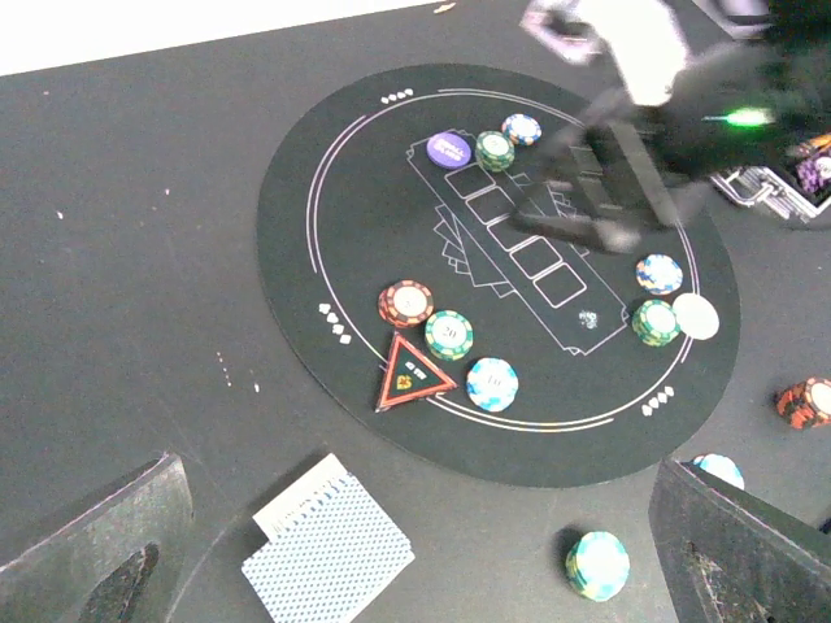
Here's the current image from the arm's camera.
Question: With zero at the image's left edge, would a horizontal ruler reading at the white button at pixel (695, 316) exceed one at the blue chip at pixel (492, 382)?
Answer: yes

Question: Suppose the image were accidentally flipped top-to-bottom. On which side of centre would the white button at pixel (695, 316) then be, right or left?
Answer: right

